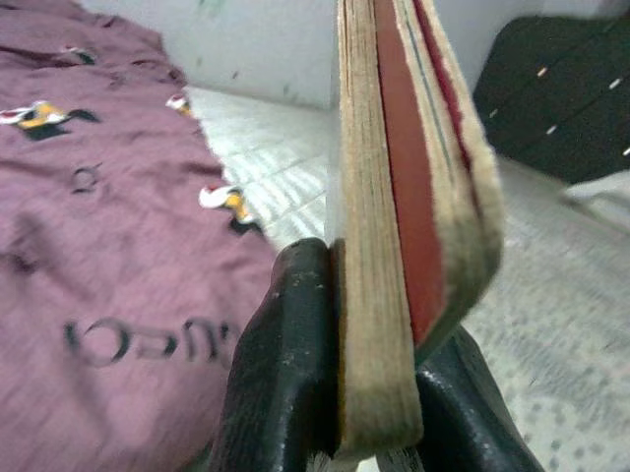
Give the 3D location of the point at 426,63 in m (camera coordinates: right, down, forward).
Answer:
(0.018, -0.029, 0.068)

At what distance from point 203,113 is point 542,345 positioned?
2.709 ft

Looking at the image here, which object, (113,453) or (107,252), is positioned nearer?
(113,453)

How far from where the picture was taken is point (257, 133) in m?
0.877

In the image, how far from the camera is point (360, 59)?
0.093 metres

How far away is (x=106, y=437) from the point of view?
0.151m

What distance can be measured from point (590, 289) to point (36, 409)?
623 mm

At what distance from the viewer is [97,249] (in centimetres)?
23.9

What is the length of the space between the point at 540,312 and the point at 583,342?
0.167 ft

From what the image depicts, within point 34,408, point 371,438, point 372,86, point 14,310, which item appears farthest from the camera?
point 14,310

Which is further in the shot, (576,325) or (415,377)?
(576,325)

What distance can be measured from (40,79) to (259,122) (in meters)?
0.452

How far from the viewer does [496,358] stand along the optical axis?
349mm

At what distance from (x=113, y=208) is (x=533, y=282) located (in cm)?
50.0

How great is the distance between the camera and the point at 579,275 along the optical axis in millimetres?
588

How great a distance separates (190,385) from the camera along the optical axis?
0.188 m

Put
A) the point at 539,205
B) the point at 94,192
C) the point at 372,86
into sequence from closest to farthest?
the point at 372,86
the point at 94,192
the point at 539,205

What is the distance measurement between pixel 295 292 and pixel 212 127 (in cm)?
82.7

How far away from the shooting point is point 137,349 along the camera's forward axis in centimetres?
18.7

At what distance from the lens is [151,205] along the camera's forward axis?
39.1 cm

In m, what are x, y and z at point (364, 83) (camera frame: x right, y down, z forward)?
(0.010, -0.034, 0.088)

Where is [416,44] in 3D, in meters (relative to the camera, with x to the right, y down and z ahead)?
(0.017, -0.034, 0.071)
